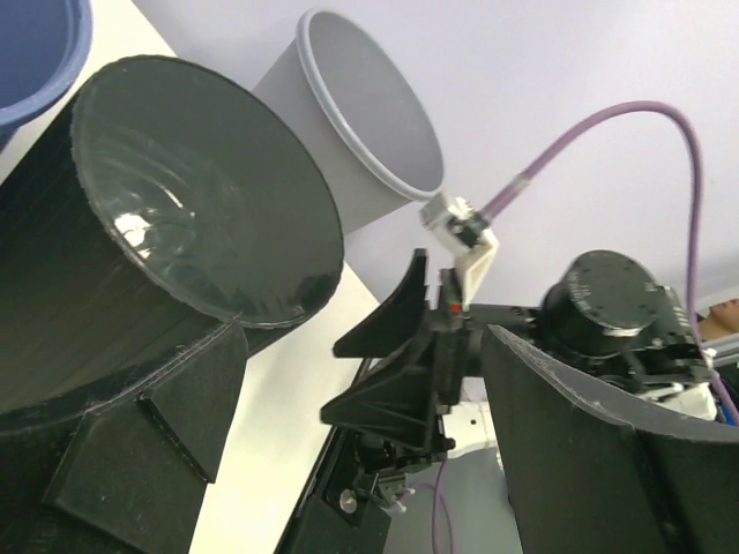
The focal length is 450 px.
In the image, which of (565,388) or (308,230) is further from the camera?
(308,230)

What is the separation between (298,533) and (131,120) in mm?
470

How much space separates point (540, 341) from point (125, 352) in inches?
10.18

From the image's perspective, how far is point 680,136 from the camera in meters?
0.645

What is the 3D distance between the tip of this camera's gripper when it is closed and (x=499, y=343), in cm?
4.7

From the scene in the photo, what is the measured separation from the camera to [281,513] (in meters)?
0.512

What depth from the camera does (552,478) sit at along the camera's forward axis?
0.086m

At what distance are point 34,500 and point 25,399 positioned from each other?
29.2 centimetres

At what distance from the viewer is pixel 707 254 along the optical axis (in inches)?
29.55

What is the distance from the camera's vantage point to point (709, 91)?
605 mm

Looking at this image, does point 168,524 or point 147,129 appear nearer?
point 168,524

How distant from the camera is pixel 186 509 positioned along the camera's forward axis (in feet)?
0.345

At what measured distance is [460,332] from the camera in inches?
10.85

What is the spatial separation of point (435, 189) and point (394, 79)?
186mm

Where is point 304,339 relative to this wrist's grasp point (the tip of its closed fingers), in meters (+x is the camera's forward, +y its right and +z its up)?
(0.497, -0.096, -0.067)

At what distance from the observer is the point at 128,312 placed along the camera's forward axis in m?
0.230

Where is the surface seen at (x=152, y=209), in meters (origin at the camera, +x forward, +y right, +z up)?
(0.234, -0.115, 0.038)

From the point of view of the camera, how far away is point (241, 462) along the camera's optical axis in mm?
500

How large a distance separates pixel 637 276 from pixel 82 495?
29.0 cm

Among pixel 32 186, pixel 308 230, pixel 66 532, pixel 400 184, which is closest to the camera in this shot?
pixel 66 532

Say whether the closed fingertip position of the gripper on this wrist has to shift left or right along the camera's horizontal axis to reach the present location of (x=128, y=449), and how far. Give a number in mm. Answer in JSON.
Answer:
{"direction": "left", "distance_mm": 40}

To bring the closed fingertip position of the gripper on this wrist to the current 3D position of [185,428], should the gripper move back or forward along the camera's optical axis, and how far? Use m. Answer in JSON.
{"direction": "back", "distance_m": 0.045}

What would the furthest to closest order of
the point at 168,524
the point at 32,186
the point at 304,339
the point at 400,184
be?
the point at 304,339, the point at 400,184, the point at 32,186, the point at 168,524

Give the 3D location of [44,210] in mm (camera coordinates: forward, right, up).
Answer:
(219, -162, 35)

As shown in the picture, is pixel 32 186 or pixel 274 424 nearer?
pixel 32 186

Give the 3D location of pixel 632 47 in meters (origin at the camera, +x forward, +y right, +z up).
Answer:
(0.585, 0.337, 0.306)

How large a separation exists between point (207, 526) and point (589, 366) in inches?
15.34
